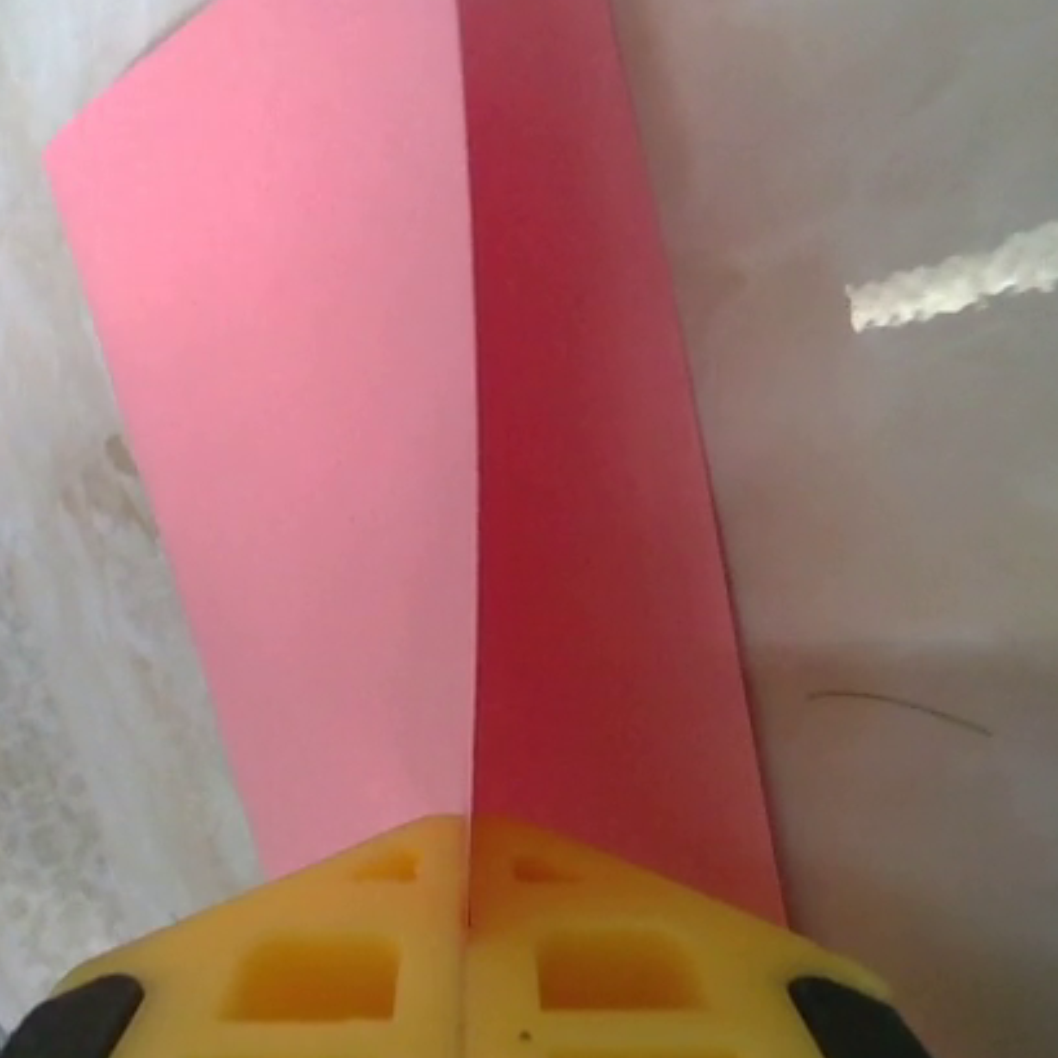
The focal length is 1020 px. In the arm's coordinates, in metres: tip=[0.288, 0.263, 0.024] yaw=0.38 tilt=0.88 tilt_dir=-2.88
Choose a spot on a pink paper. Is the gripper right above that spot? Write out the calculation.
Pink paper: at (314, 422)
Where the gripper would land: (568, 809)
Offset right in the picture ≈ -0.040 m
Offset up in the picture ≈ 0.031 m
Picture right, in the arm's axes = (cos(yaw), sin(yaw)) = (cos(0.38), sin(0.38)) = (0.929, 0.371)
Picture up, in the arm's axes = (-sin(yaw), cos(yaw)) = (-0.371, 0.929)
Move = offset right × picture right + offset up × picture up = -0.040 × (0.929, 0.371) + 0.031 × (-0.371, 0.929) = (-0.049, 0.014) m
Target = tip + move = (0.288, 0.263) + (-0.049, 0.014) = (0.239, 0.277) m
Distance to move = √((-0.049)² + 0.014²) = 0.051 m
Lined up (within 0.02 m)? 0.051 ≥ 0.02, so no
